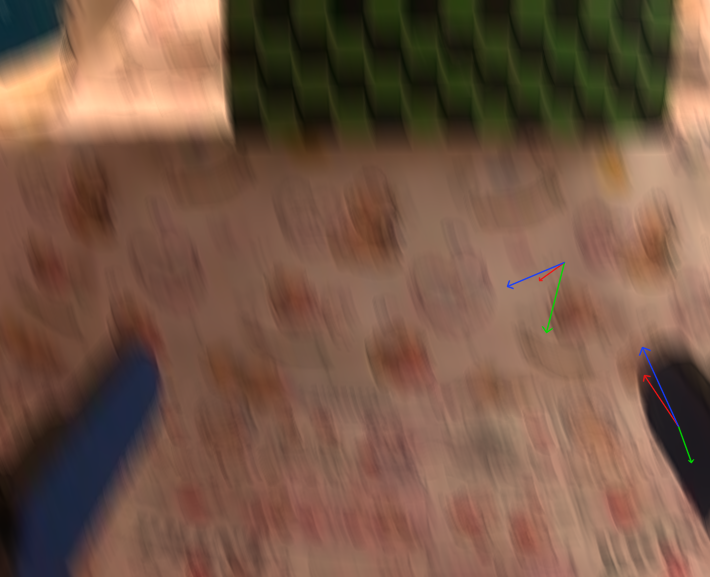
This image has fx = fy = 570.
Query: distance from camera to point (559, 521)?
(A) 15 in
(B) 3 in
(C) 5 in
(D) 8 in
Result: D
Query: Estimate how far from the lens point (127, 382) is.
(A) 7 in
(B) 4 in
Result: B
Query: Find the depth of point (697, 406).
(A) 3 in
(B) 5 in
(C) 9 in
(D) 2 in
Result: A
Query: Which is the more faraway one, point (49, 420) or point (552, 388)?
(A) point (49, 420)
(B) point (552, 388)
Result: B
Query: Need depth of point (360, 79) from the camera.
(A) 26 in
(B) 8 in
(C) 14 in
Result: B
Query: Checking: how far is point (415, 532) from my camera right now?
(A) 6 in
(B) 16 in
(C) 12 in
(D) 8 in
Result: D
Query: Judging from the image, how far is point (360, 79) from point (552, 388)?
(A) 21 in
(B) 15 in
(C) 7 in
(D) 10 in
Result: C
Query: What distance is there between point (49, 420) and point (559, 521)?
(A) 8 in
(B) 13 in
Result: A
